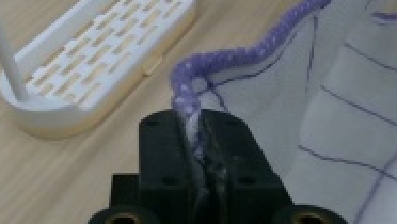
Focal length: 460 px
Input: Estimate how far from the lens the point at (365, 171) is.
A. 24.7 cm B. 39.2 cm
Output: A
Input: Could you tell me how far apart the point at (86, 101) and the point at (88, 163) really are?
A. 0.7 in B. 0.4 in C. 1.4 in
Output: C
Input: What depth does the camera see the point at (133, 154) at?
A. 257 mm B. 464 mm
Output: A
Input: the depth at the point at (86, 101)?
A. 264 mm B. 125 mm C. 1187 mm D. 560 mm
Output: A
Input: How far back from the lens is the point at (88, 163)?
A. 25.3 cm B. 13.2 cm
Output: A
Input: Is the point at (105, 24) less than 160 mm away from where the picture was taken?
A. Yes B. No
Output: B
